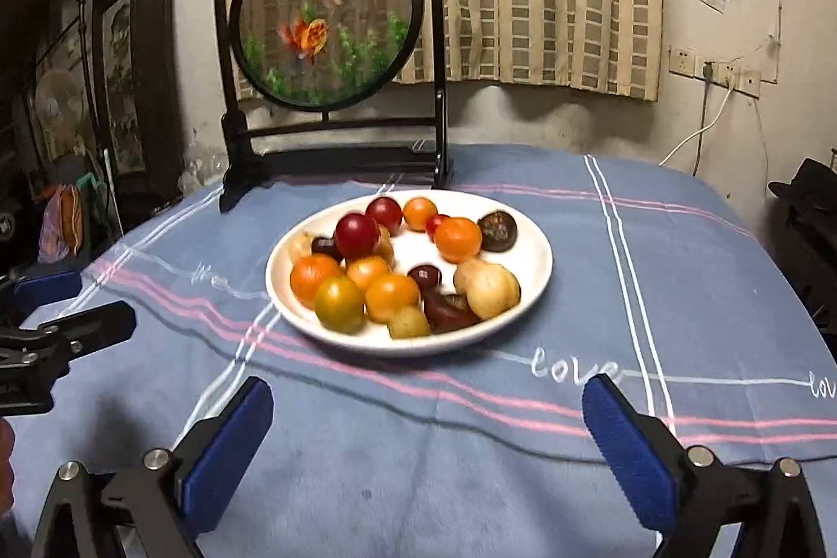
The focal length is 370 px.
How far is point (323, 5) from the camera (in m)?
0.399
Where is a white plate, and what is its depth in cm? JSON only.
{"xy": [533, 254], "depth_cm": 33.0}
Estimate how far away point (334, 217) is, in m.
0.406
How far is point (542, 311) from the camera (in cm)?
29.2
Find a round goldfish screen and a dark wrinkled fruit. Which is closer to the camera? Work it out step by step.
Round goldfish screen: pixel (326, 17), depth: about 41.1 cm
Dark wrinkled fruit: pixel (499, 232), depth: about 35.6 cm
Compare the depths: 35.6 < 41.1
Closer: dark wrinkled fruit
